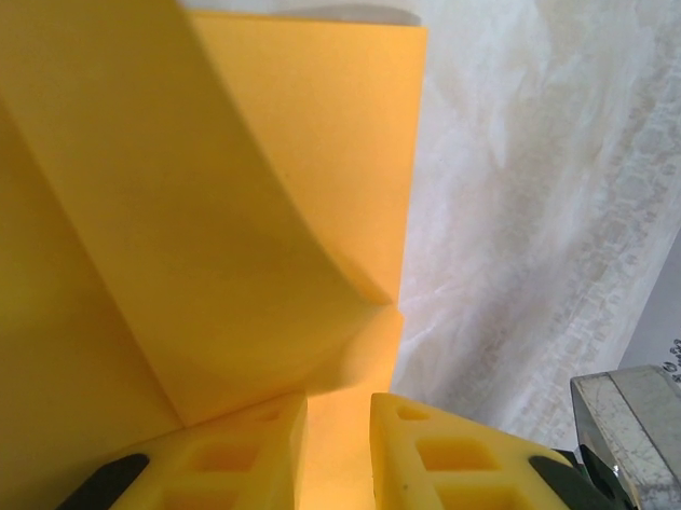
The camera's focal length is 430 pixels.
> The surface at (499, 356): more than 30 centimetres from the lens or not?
No
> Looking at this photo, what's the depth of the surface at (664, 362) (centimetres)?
Roughly 55.1 centimetres from the viewpoint.
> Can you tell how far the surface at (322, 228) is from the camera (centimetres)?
Depth: 7.5 centimetres.
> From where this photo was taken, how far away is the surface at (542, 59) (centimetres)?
That's 11.5 centimetres.
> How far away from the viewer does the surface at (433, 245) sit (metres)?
The camera is 0.109 metres from the surface at (433, 245).
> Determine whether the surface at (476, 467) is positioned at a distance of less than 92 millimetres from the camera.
Yes
